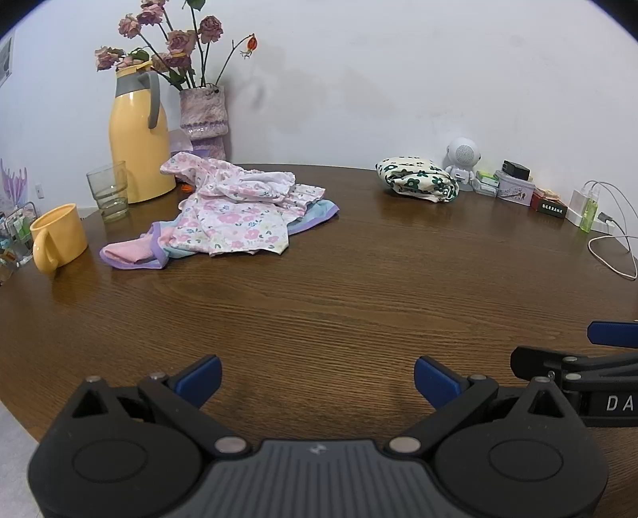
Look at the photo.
Order pixel (348, 405) and pixel (167, 327) by distance to the camera: which is closest?
pixel (348, 405)
Order pixel (215, 57) and pixel (250, 237) by distance to the camera: which is closest?
pixel (250, 237)
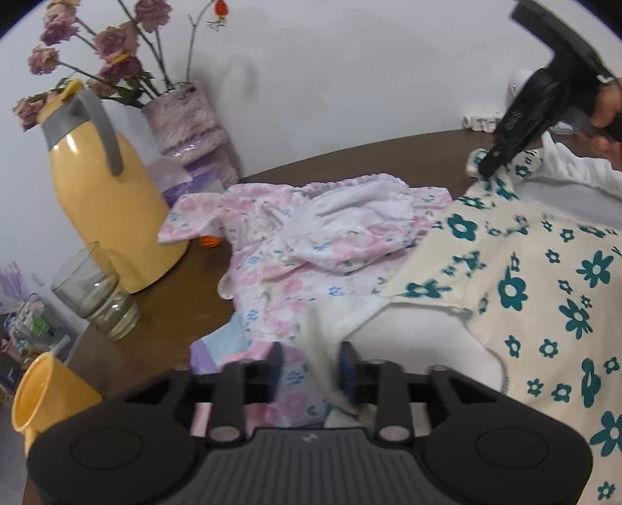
Order pixel (200, 75) and pixel (240, 491) by distance to the camera: which is closest?
pixel (240, 491)
Order pixel (516, 401) and pixel (172, 375) by distance to the camera: which is closest?
pixel (516, 401)
